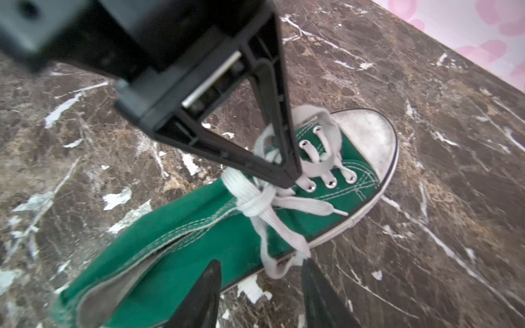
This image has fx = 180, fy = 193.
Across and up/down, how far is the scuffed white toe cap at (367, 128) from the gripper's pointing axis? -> right by 9.5 cm, up by 4.1 cm
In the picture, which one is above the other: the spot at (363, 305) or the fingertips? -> the fingertips
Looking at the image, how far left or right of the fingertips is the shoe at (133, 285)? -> left by 7.3 cm
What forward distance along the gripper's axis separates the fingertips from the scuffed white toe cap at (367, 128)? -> 9.6 cm
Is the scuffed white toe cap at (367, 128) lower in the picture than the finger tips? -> no
